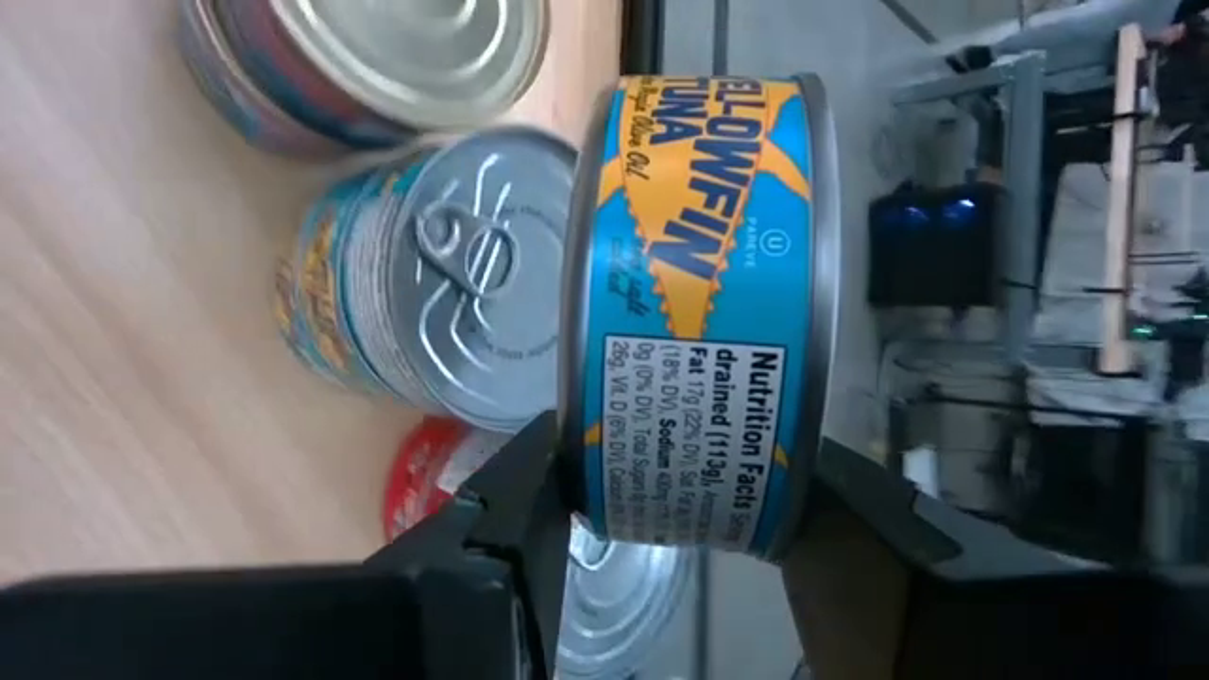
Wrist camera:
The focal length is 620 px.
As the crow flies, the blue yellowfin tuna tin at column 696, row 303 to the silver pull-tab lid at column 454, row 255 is ninety-six millimetres.
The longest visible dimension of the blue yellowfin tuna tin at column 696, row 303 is sixty-nine millimetres.
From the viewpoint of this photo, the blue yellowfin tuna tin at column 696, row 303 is seventy-seven millimetres away.
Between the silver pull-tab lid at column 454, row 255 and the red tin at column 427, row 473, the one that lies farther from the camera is the red tin.
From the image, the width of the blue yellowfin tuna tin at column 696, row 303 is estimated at thirty-one millimetres.
